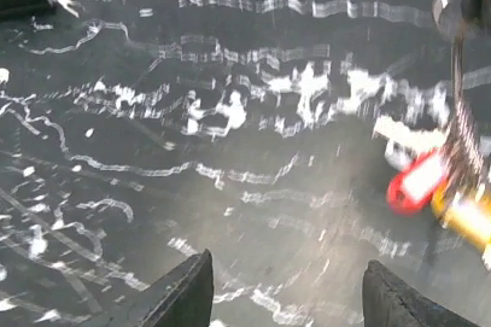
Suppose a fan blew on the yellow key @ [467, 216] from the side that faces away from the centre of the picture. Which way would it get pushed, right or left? left
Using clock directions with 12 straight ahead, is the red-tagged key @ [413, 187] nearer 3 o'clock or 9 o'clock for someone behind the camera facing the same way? 3 o'clock
